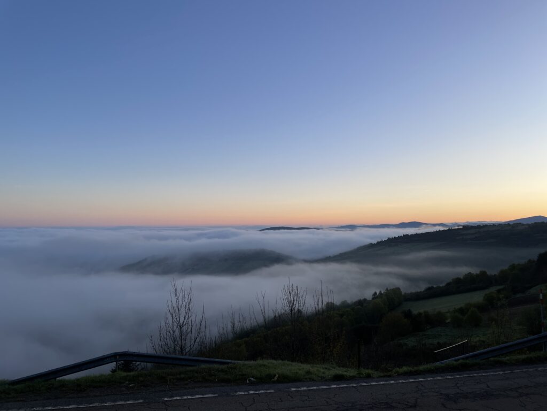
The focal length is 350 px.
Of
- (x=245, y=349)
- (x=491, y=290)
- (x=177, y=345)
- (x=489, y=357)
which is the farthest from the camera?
(x=491, y=290)

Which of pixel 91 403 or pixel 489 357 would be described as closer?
pixel 91 403

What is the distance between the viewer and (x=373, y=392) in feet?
22.8

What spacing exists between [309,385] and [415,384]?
231cm

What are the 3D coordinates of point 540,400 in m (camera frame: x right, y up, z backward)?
(4.93, -3.60, -6.43)

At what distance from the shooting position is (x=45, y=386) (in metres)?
7.17

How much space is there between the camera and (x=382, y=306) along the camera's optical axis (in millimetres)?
57094

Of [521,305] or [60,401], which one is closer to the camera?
[60,401]

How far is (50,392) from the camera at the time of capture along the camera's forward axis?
698 cm

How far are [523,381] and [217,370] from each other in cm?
686

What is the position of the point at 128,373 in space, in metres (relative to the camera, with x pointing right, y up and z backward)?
(-3.42, -3.95, -8.21)

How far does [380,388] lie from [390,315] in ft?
134

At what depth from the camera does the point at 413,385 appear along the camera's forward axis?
748 cm

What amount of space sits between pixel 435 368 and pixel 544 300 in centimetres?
3260

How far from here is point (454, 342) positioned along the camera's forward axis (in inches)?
1047

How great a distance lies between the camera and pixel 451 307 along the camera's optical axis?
1877 inches

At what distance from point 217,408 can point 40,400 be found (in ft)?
11.1

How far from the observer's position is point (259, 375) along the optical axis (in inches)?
312

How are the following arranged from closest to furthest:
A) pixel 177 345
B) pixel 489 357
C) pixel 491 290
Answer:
pixel 489 357
pixel 177 345
pixel 491 290

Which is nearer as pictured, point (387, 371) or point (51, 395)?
point (51, 395)

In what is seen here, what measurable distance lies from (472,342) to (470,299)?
111 ft

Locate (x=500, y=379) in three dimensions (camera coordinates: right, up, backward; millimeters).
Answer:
(5120, -3905, -7840)

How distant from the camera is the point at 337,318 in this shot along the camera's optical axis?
4416 centimetres
